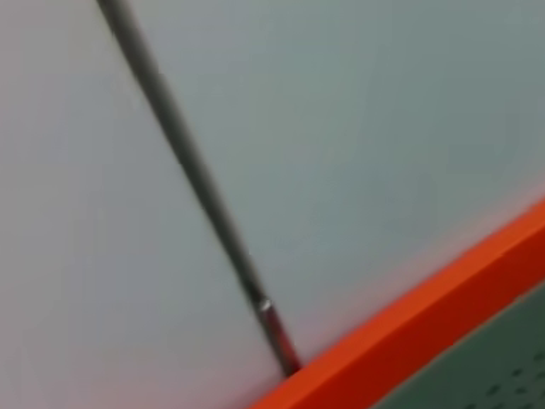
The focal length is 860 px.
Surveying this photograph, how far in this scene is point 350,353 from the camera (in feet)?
0.797

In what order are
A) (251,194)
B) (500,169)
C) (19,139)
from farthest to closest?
(500,169), (251,194), (19,139)

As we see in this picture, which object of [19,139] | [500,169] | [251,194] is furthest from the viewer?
[500,169]

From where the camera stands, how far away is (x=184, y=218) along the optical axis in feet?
0.702

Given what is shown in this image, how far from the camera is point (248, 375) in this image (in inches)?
9.56

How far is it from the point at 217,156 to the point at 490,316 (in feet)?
0.348

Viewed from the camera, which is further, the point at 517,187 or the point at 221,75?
the point at 517,187

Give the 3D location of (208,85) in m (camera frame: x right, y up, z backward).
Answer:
(-0.015, 0.027, -0.201)

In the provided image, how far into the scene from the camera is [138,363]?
226 mm

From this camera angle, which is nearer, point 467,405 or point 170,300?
point 170,300

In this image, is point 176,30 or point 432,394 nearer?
point 176,30

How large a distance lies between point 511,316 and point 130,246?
0.408ft

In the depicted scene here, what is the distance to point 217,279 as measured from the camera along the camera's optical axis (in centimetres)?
22.5

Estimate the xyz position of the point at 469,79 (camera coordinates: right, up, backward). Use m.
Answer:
(0.053, 0.034, -0.230)

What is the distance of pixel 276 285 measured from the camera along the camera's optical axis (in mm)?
233

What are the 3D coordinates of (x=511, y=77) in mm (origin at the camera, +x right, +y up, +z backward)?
(66, 35, -236)

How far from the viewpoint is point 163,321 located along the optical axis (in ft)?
0.734

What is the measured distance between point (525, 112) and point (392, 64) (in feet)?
0.164

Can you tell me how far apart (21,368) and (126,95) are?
0.072m

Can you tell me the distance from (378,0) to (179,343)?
0.101 m

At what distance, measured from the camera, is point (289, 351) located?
0.799ft

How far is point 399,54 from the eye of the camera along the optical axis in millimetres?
218

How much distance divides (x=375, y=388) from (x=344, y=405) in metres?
0.011
